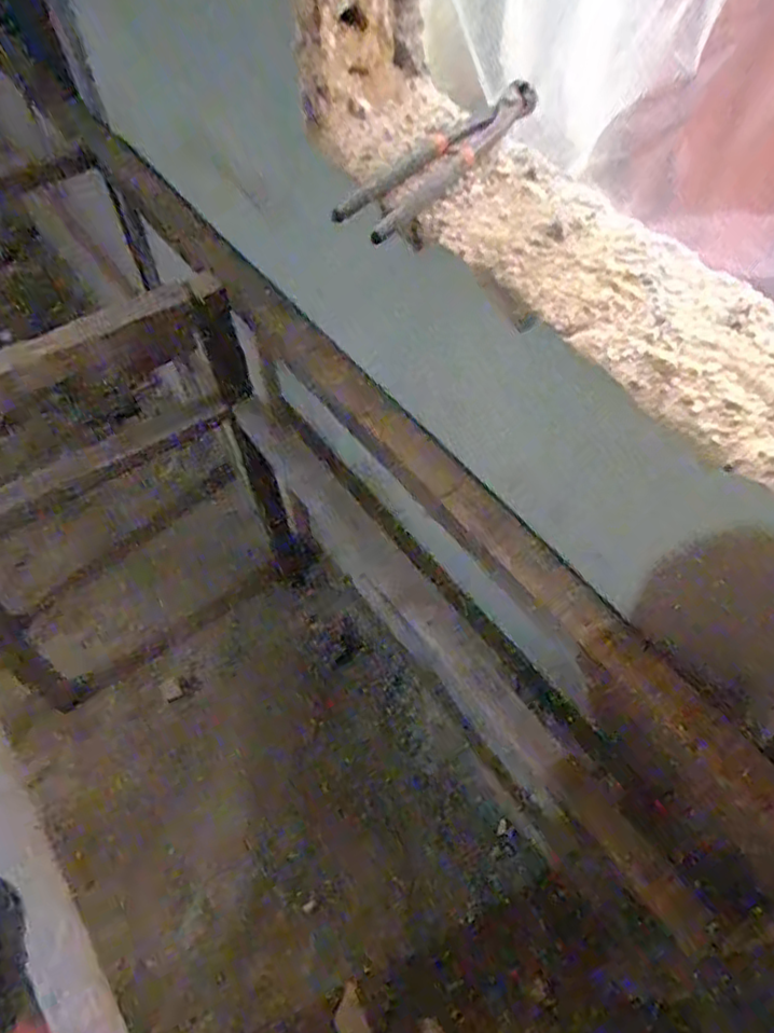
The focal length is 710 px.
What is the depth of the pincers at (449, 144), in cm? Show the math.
Edges: (342, 223), (523, 80)
Physical span ≈ 19.0 cm
Apparent span = √((523 − 342)² + (223 − 80)²) = 231 px
Depth = focal length × physical span ÷ apparent span = 710 × 19.0 ÷ 231 = 58.4 cm
